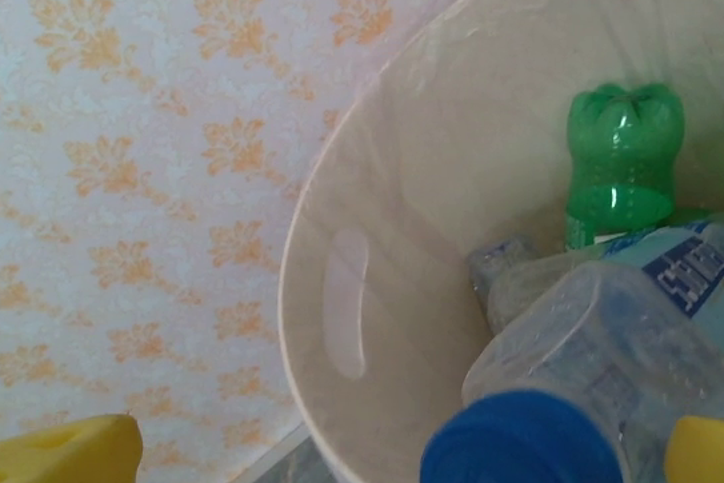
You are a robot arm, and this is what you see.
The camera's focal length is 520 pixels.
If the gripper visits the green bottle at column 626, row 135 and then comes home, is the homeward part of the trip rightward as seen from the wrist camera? no
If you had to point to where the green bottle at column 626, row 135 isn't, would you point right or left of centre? left
